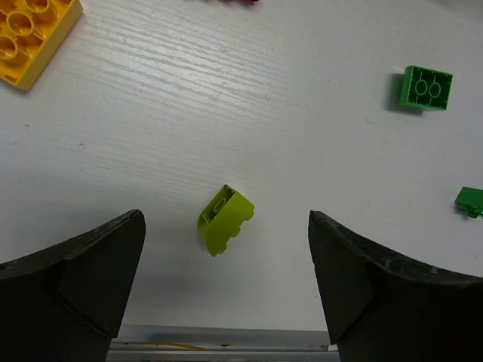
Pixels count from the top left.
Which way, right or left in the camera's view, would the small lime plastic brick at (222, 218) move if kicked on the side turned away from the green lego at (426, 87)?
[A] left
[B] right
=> [B]
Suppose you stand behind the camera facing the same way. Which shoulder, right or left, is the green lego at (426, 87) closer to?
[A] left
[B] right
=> [B]
